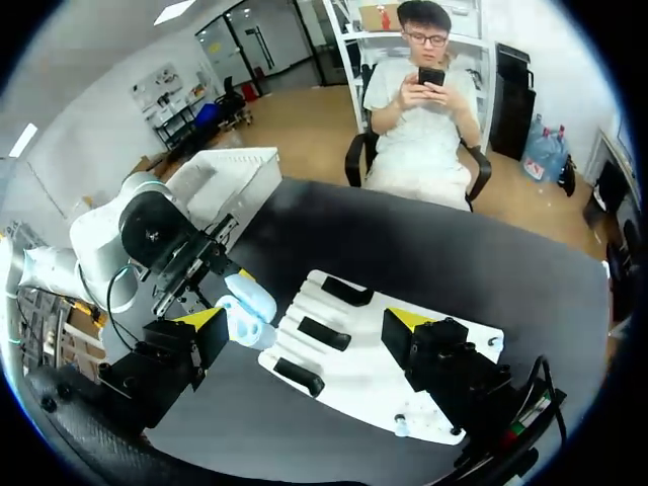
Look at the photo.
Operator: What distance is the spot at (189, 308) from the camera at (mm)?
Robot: Approximately 166mm
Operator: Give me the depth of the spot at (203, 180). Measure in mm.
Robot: Approximately 587mm
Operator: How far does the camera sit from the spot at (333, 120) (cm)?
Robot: Approximately 214.0cm
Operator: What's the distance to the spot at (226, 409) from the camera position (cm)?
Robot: Approximately 21.5cm
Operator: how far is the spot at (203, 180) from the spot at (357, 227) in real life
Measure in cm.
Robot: Approximately 50.4cm
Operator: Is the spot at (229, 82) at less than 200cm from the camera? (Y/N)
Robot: N
